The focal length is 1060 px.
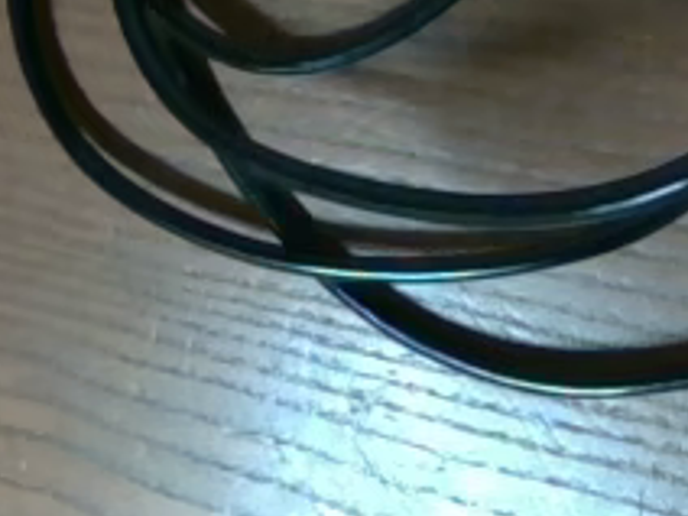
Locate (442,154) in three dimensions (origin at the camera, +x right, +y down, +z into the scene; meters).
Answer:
(0.016, -0.017, 0.170)

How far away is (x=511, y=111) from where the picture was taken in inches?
6.52

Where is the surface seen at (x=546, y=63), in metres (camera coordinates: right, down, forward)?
(0.032, -0.030, 0.162)

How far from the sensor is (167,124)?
0.18m

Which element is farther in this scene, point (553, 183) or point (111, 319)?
point (111, 319)

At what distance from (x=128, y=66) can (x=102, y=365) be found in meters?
0.06

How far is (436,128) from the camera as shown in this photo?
0.17 m

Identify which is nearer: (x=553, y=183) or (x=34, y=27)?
(x=553, y=183)

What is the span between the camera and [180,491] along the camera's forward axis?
0.20m

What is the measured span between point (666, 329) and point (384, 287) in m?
0.05

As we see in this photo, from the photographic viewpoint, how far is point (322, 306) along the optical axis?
0.597 ft

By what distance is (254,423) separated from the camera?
0.626ft

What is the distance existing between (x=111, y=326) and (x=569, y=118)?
0.09 m

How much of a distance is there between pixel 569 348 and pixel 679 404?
0.02 metres

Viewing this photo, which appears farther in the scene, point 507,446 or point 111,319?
point 111,319

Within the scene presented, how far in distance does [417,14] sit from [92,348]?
87 mm

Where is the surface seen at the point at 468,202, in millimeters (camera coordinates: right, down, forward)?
(20, -8, 163)

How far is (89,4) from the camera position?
186 millimetres

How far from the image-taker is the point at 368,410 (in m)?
0.18

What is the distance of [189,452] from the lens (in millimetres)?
196

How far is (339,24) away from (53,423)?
9.5 cm
